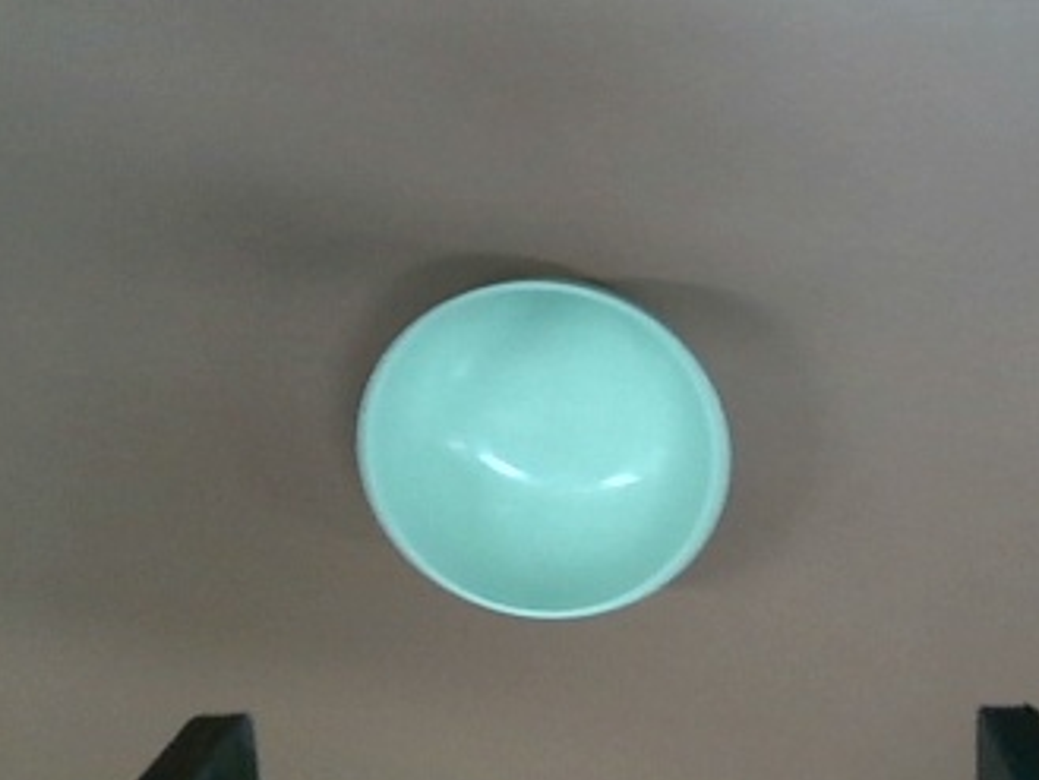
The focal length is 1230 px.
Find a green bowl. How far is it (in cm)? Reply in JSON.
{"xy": [544, 434], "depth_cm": 50.0}
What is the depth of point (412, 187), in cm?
47.6
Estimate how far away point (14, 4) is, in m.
0.460
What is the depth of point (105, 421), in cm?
50.8
